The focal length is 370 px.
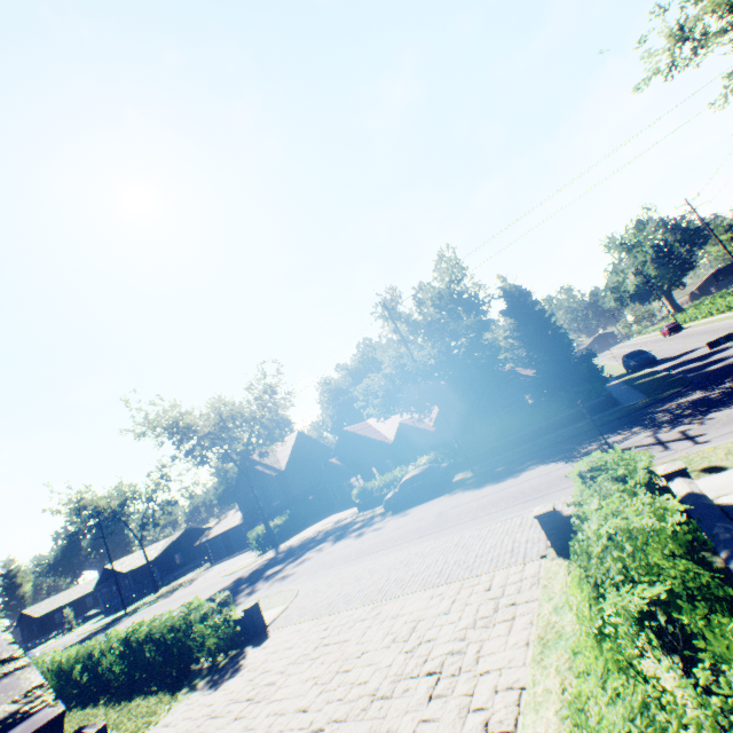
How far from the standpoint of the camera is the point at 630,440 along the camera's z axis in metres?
13.4

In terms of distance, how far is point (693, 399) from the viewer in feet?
48.0

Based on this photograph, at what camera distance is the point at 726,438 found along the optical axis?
9531 mm

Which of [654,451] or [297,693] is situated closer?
[297,693]

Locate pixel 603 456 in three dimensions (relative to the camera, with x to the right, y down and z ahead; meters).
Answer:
(4.29, 1.63, 6.64)

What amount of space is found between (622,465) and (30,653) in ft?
163

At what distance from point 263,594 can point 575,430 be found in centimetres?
1777

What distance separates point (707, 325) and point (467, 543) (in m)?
46.4

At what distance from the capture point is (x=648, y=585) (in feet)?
11.0

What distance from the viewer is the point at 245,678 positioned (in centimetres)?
955

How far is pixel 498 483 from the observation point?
54.6 feet

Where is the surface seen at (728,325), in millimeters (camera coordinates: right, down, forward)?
(31310, -3512, 31656)

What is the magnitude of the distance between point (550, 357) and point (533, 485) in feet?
40.0

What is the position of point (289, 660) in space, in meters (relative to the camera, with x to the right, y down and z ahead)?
(-1.97, 7.50, 9.36)

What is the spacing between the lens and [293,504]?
45562 mm

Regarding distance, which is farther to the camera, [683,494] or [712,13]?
[712,13]

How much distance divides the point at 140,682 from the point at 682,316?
75.8 metres

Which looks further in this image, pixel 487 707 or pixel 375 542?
pixel 375 542

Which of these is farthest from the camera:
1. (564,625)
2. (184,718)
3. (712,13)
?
(712,13)

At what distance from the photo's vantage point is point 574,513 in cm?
542

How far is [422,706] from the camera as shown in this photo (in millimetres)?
5551

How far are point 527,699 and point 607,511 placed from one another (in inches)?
105

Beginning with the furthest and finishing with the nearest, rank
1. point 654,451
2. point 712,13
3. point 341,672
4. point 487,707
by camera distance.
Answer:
point 712,13, point 654,451, point 341,672, point 487,707
